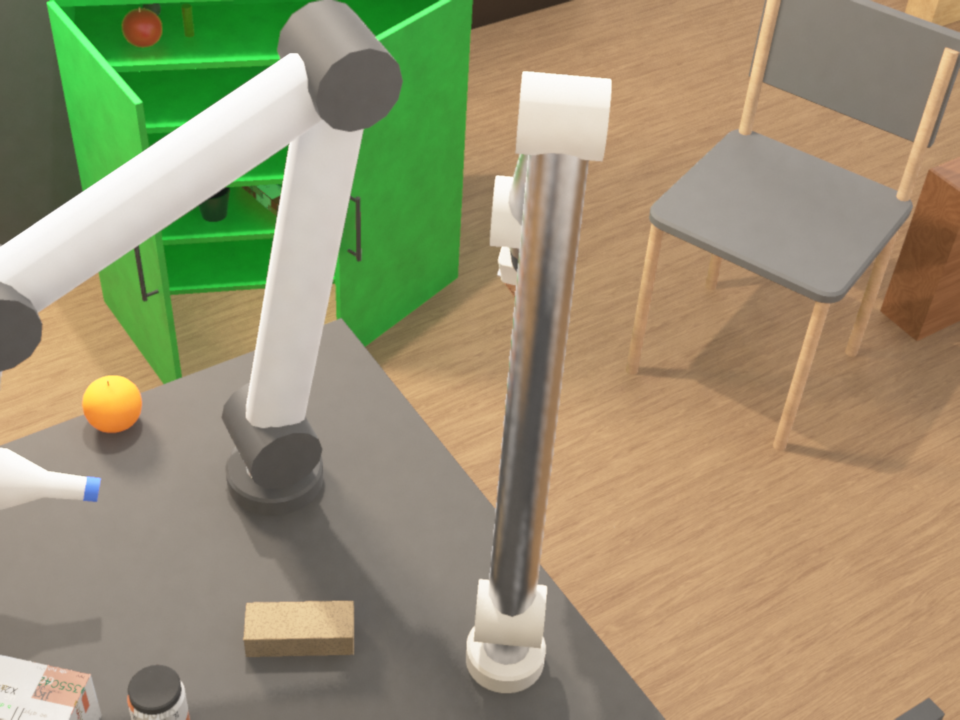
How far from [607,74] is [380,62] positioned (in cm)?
266.0

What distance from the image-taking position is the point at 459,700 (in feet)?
5.55

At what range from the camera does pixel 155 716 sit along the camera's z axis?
155.0cm

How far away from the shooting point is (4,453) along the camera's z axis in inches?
65.03

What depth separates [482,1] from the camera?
412.8 cm

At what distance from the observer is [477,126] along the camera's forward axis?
12.487 ft

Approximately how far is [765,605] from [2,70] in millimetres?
1984

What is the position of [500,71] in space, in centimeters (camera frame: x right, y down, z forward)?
(6.1, -85.6, 401.7)

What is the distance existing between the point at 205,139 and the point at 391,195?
145.6cm

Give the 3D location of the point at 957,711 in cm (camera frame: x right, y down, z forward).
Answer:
(88.9, 65.4, 251.9)

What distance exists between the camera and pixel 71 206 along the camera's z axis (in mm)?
1470

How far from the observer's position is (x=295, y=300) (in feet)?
5.50

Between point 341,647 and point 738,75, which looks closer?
point 341,647

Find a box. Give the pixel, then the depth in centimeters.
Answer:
(299, 628), 170.9 centimeters

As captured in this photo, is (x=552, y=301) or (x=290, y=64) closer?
(x=552, y=301)

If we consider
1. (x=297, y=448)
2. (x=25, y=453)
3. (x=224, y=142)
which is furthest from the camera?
(x=25, y=453)

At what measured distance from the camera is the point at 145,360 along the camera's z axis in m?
3.07

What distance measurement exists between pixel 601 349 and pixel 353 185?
749mm
